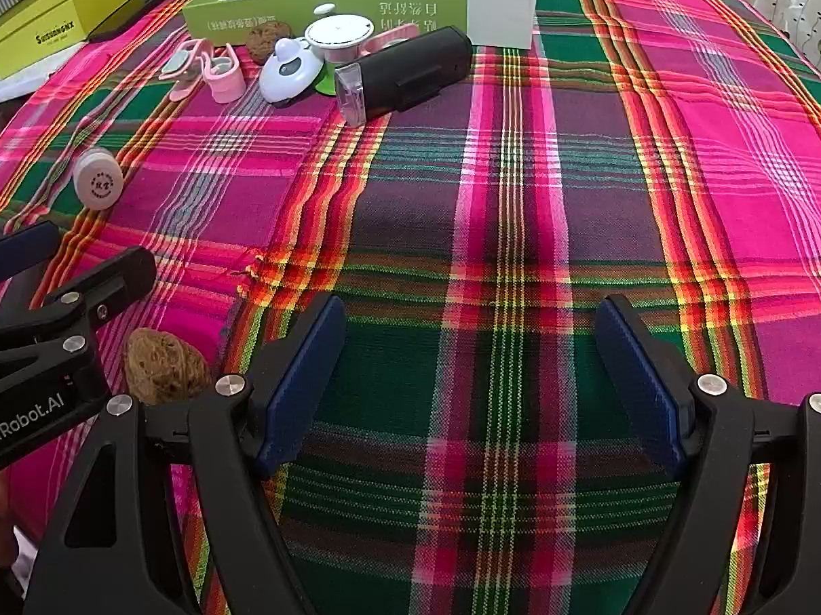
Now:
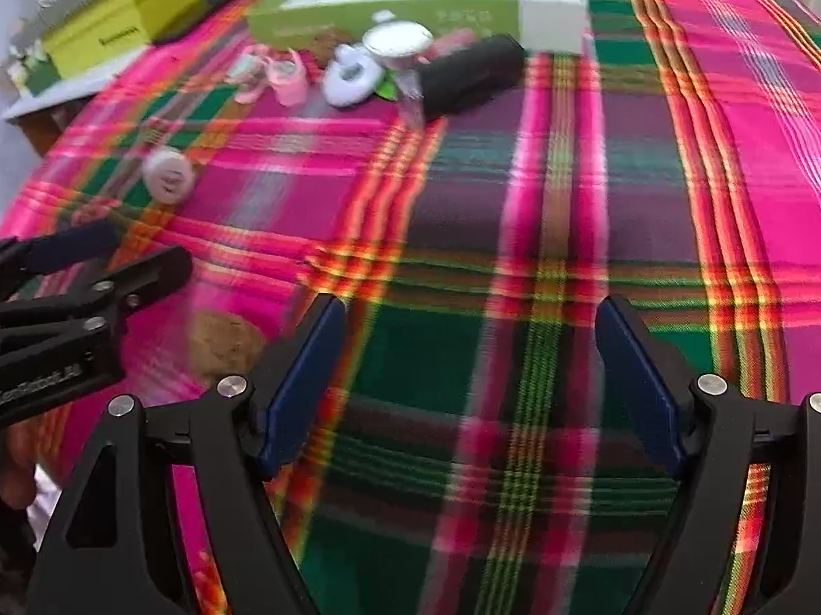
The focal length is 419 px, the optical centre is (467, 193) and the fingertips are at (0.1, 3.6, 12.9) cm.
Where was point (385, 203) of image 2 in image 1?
[327, 206]
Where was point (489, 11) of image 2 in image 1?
[436, 4]
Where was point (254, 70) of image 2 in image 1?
[189, 66]
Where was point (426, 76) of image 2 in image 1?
[369, 71]
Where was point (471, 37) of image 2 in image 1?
[417, 31]
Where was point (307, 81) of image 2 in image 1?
[243, 76]
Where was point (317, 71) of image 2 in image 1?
[253, 67]
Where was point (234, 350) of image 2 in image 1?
[172, 375]
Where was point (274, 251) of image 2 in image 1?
[211, 260]
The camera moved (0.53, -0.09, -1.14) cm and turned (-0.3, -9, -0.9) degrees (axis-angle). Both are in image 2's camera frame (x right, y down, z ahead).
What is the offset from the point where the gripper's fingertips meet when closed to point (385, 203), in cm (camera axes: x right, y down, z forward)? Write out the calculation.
In image 1: (327, 206)
Lens distortion: too large to triangulate
Estimated depth ≈ 16.9 cm
Right of the camera = (x - centre x) * depth / focal length = (385 - 467) * 16.9 / 419 = -3.3 cm
Down from the camera = (y - centre y) * depth / focal length = (203 - 193) * 16.9 / 419 = 0.4 cm
From the fingertips = (right, down, depth) - fingertips = (-3.3, 0.4, 16.9) - (0.1, 3.6, 12.9) = (-3.4, -3.2, 4.0) cm
Between the fingers? no
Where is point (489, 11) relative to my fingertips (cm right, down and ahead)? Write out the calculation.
In image 1: (436, 4)
Lens distortion: too large to triangulate
Estimated depth ≈ 22.6 cm
Right of the camera ≈ 1.3 cm
Down from the camera ≈ -10.5 cm
From the fingertips = (right, down, depth) - fingertips = (1.3, -10.5, 22.6) - (0.1, 3.6, 12.9) = (1.2, -14.1, 9.7) cm
Between the fingers? no
